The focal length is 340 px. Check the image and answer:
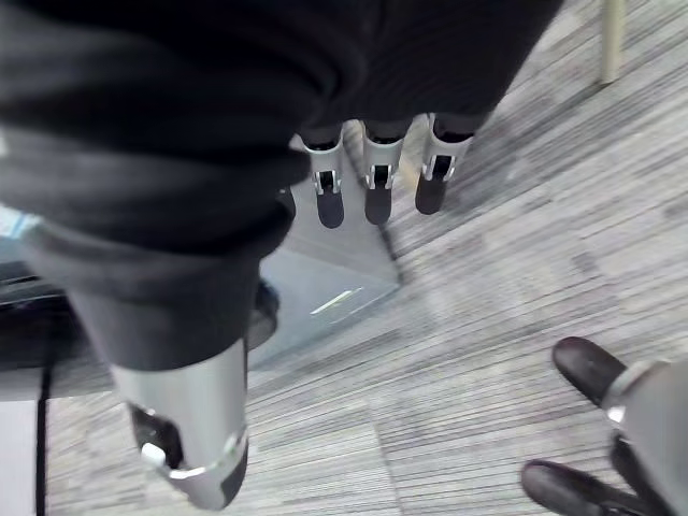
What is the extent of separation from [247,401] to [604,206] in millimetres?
803

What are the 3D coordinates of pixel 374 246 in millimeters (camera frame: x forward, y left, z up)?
(629, -87, 52)

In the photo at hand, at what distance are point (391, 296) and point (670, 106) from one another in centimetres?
48.9

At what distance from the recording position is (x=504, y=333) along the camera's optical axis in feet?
1.778

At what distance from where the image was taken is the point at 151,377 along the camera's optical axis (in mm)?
68

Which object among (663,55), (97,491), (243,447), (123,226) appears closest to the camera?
(123,226)

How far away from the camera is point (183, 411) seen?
73 mm

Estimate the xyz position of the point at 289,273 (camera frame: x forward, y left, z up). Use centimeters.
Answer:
(46.2, 5.2, 0.1)

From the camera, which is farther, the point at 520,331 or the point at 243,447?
the point at 520,331

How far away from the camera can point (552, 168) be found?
1.776ft

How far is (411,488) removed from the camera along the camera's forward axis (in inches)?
22.82

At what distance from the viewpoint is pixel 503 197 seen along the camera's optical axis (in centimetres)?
57.4

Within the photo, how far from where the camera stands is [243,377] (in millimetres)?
82

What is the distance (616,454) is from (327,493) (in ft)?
1.776

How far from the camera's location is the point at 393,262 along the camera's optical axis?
0.658 meters

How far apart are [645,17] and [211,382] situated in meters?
0.777

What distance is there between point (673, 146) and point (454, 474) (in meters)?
0.576

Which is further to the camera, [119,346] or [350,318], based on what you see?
[350,318]

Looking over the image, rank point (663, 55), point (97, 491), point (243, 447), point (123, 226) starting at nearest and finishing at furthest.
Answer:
point (123, 226)
point (243, 447)
point (663, 55)
point (97, 491)

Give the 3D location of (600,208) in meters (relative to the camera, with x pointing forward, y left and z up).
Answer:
(0.500, -0.401, 0.098)

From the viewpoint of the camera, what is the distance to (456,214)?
0.612 metres

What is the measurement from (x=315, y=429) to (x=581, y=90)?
0.763 m

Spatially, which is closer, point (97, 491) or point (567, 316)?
point (567, 316)
